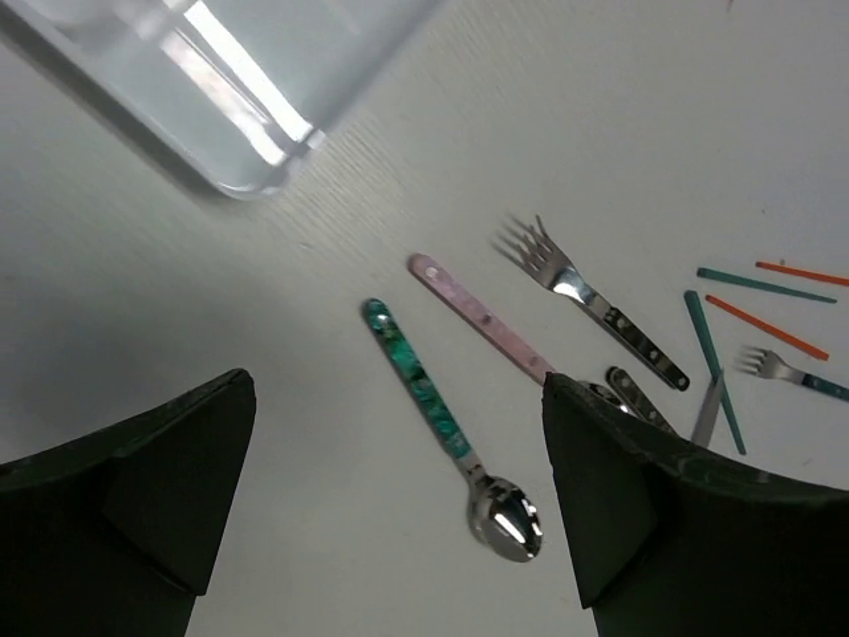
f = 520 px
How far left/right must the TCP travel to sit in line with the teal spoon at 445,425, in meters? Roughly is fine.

right: 0.02

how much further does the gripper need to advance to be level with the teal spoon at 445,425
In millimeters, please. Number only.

68

